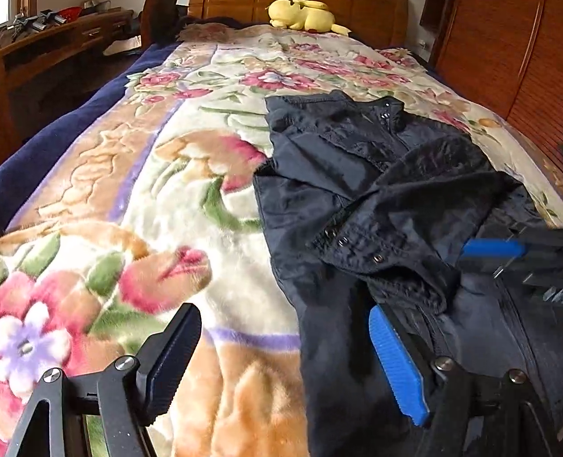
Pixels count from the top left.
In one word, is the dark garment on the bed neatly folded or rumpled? Rumpled
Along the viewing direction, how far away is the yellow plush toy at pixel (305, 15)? 118.0 cm
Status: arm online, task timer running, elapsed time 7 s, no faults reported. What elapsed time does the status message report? 7 s
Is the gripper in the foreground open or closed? The gripper is open.
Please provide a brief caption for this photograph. Dark garment on a floral bed
